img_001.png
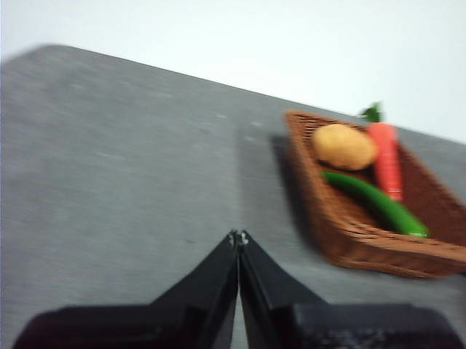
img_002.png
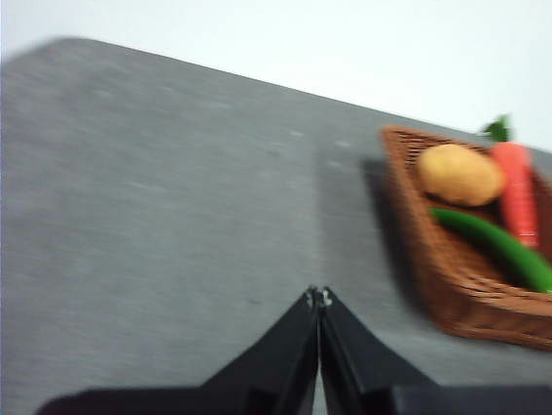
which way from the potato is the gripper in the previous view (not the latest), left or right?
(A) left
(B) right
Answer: (A) left
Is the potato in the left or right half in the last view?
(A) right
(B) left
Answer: (A) right
